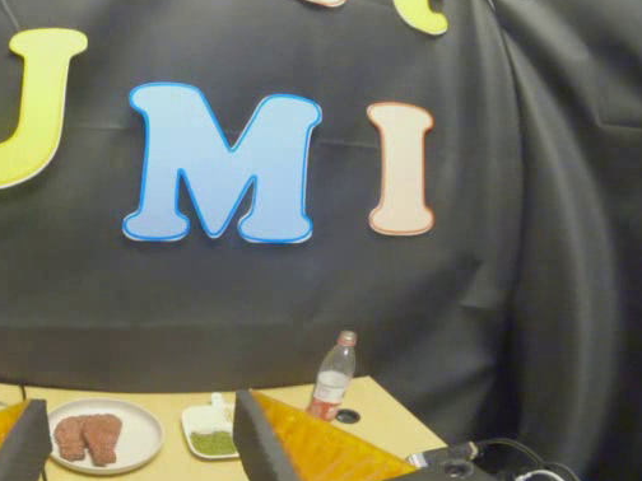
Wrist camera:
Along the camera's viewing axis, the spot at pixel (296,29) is 750 mm out.
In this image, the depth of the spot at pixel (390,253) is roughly 967 mm.
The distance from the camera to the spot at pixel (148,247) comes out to 689 mm.
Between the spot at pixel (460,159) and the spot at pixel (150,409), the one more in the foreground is the spot at pixel (150,409).
